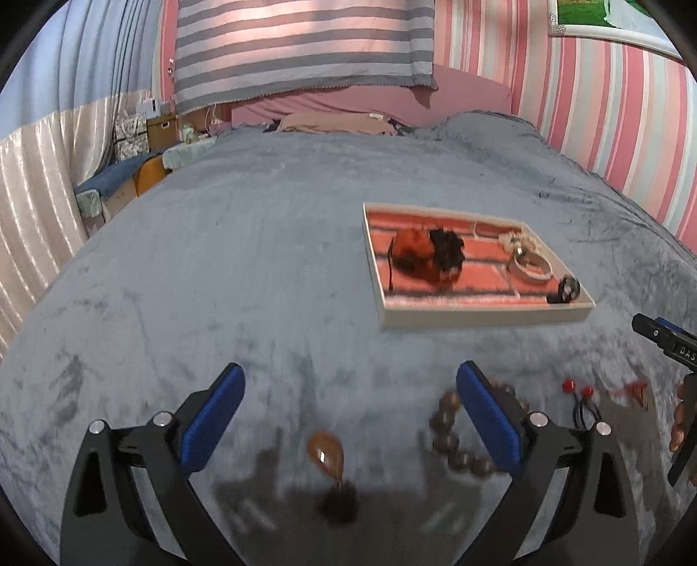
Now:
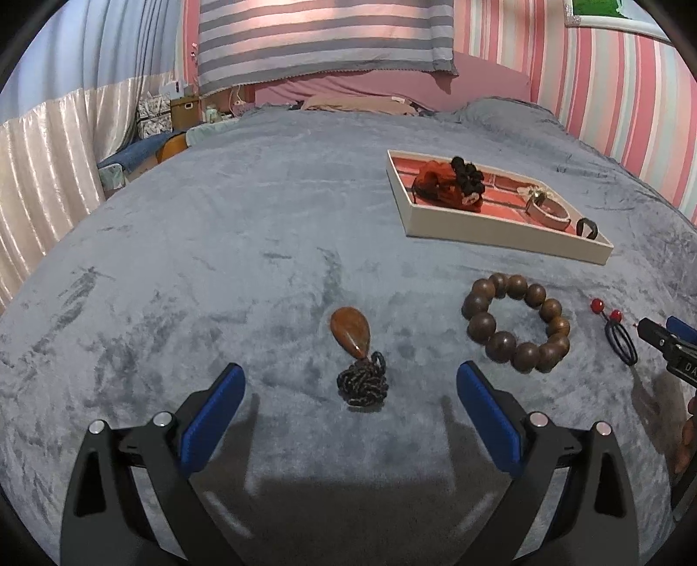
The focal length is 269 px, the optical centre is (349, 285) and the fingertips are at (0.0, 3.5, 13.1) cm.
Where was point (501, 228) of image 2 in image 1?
[477, 315]
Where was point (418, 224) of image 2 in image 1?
[392, 320]
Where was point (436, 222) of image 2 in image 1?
[410, 316]
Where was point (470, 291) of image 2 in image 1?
[438, 405]
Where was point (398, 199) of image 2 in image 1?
[373, 276]
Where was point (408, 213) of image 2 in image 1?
[382, 310]
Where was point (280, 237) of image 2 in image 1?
[251, 329]
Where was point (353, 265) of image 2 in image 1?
[326, 375]
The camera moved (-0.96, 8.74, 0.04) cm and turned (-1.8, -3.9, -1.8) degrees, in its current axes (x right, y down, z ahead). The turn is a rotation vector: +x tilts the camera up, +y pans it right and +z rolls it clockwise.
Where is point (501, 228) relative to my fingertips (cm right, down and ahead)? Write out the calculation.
Same point in image 1: (477, 315)
Lens distortion: too large to triangulate
Estimated depth ~ 24.6 cm
Right of the camera ~ 16.0 cm
Down from the camera ~ -6.0 cm
Offset = (right, down, depth) - fingertips = (16.0, -6.0, 24.6) - (0.0, 3.5, 13.1) = (16.0, -9.5, 11.5) cm
Between the fingers? no
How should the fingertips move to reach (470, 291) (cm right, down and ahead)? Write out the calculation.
Same point in image 1: (438, 405)
Lens distortion: too large to triangulate
Estimated depth ~ 19.2 cm
Right of the camera ~ 9.3 cm
Down from the camera ~ 0.5 cm
Offset = (right, down, depth) - fingertips = (9.3, 0.5, 19.2) - (0.0, 3.5, 13.1) = (9.3, -3.0, 6.1) cm
Between the fingers? no
